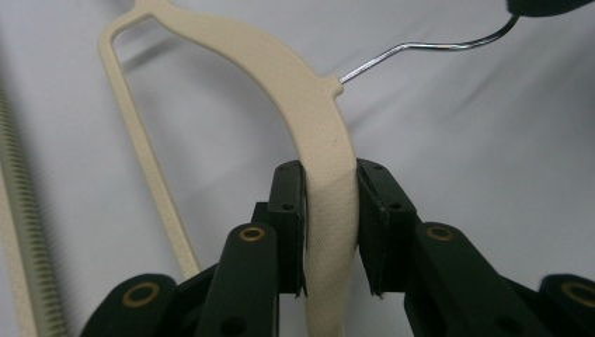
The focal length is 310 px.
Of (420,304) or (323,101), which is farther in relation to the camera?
(323,101)

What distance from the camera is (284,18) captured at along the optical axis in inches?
6.18

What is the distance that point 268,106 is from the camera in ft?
0.45

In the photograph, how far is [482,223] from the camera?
12.2cm

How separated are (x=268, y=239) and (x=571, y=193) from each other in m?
0.14

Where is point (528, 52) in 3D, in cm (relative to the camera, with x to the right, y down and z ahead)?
(11.9, -6.0, 15.6)

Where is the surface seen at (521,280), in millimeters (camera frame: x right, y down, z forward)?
(80, 40, 108)

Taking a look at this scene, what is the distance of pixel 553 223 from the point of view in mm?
123

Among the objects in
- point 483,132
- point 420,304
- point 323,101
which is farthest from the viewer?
point 483,132

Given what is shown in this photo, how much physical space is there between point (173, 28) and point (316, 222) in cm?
8.7

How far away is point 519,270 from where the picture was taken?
11.3 cm

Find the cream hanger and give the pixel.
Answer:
(319,141)

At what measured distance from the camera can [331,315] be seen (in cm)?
8.7

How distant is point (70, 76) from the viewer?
139mm

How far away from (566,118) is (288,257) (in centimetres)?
15.3

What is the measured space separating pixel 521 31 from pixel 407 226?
15.7 cm

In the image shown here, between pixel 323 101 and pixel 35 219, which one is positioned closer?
pixel 323 101

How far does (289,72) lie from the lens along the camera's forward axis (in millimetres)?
94
